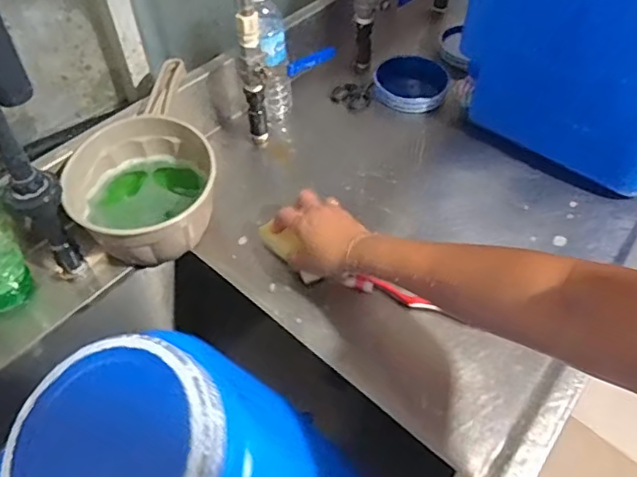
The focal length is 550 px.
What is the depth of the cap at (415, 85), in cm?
91.7
